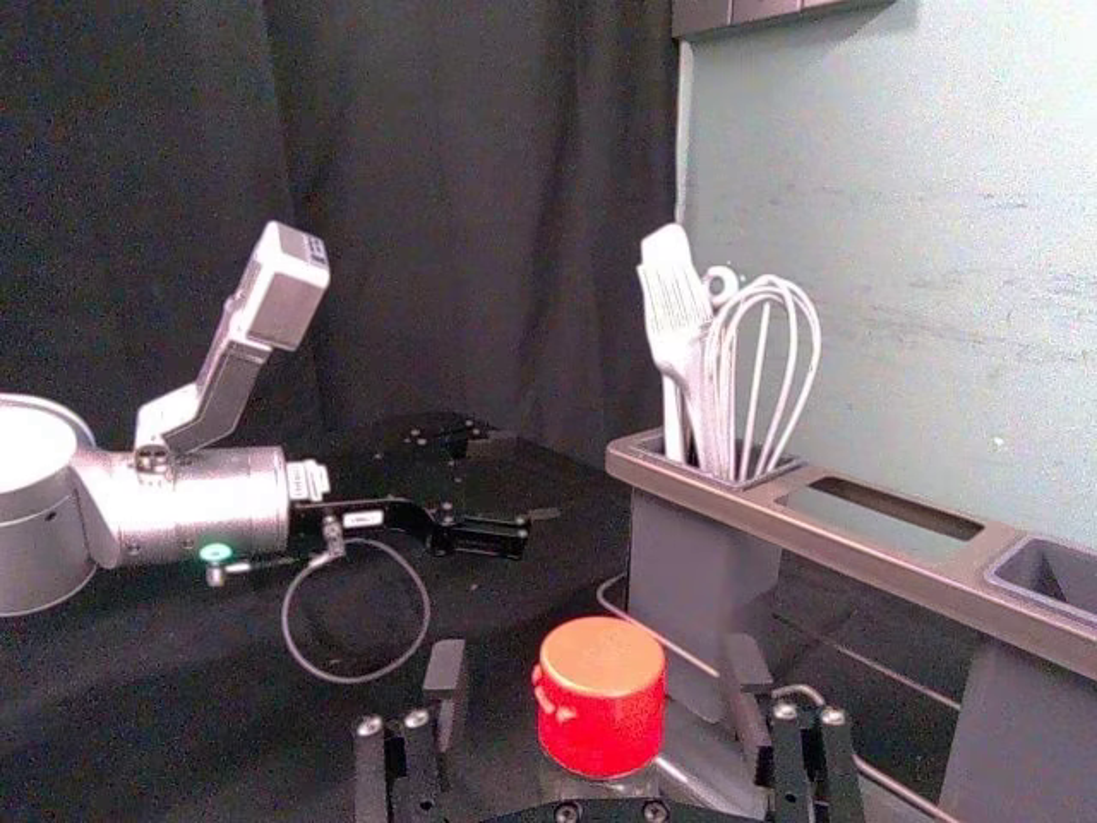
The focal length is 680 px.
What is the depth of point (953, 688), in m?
0.399
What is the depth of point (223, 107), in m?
0.647
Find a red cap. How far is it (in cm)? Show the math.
Pixel: (600, 676)
Endpoints: (535, 697), (664, 697)
Span in the image = 664 − 535 = 129 px
Real span ≈ 2.9 cm
Distance = focal length × real span / span in the image = 680 × 2.9 / 129 = 15.3 cm
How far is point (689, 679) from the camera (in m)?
0.310
